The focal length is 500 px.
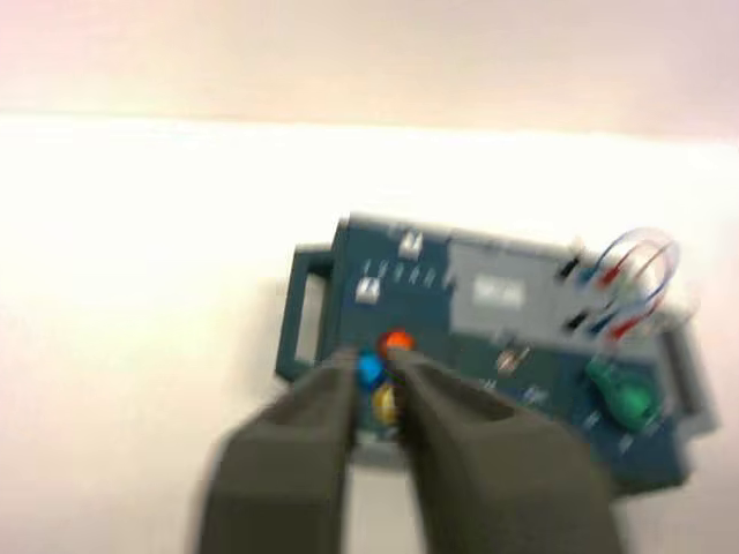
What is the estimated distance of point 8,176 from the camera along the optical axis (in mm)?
525

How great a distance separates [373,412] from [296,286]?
4.98 inches

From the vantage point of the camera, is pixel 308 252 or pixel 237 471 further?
pixel 308 252

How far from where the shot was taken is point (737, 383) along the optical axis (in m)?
0.601

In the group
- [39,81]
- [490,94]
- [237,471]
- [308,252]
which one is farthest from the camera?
[490,94]

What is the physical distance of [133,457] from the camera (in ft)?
1.348

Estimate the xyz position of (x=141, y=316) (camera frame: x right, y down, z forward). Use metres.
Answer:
(-0.223, 0.039, 0.476)

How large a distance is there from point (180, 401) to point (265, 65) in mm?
383

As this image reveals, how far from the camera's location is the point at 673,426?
44.7cm

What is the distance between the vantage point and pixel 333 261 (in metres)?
0.457

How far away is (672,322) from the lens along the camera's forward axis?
514 millimetres

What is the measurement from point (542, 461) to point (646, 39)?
70.0cm

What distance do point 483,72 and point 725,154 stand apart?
0.475 m

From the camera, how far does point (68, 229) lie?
507 millimetres

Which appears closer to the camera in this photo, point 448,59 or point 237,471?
point 237,471

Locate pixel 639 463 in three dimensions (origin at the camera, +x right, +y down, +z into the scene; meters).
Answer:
(0.221, 0.154, 0.422)

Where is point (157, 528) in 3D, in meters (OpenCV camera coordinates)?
(-0.170, 0.202, 0.389)

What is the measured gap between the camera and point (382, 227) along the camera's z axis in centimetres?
48.6

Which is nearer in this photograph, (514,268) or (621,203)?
(514,268)

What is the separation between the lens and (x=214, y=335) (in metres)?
0.484

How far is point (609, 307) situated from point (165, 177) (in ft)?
1.636

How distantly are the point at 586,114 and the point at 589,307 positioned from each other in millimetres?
354

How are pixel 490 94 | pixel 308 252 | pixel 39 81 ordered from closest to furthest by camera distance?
pixel 308 252, pixel 39 81, pixel 490 94
